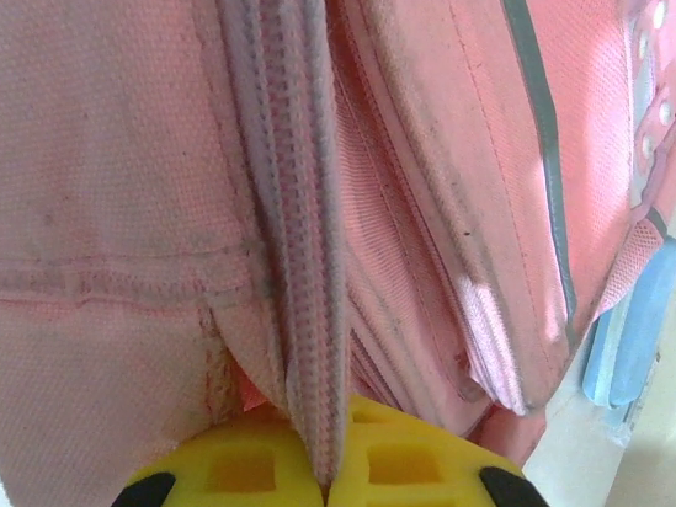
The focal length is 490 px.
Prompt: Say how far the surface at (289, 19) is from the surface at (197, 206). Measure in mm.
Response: It comes to 25 millimeters.

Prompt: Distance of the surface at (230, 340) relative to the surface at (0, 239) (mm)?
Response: 37 millimeters

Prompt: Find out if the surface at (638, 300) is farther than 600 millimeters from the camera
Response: no

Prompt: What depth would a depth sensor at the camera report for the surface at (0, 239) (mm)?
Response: Somewhere near 68 millimeters.

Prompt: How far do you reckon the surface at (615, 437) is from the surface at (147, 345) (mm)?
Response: Best guess: 703 millimeters.

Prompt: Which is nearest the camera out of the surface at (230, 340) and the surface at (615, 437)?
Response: The surface at (230, 340) sits closer.

